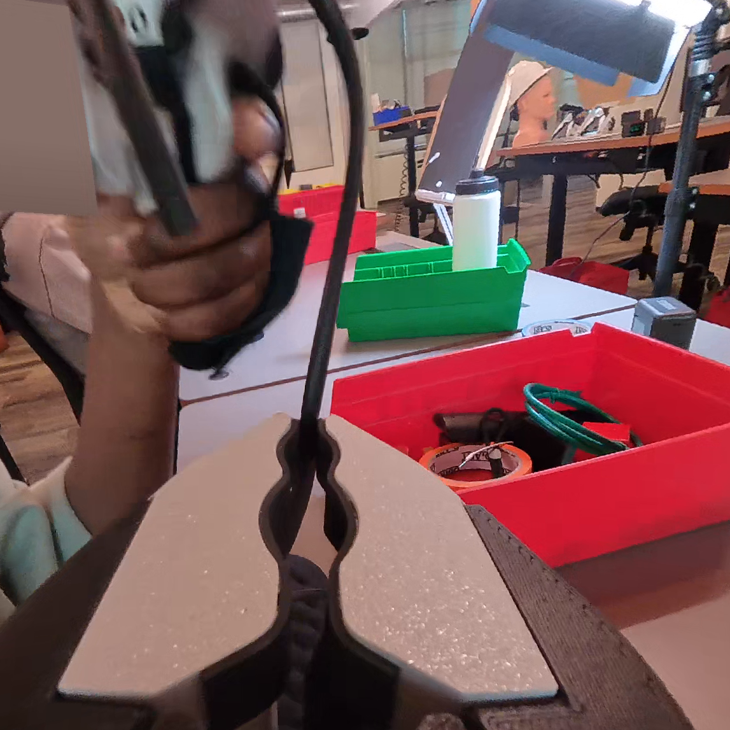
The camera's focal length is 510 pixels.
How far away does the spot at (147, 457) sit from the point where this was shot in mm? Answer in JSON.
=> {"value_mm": 289}
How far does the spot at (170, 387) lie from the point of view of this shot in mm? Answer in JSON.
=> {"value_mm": 268}
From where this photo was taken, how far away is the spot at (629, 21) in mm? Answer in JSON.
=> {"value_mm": 770}
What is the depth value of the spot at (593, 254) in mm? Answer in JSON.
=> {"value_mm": 4220}
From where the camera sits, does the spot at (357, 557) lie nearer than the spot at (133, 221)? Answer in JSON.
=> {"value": true}
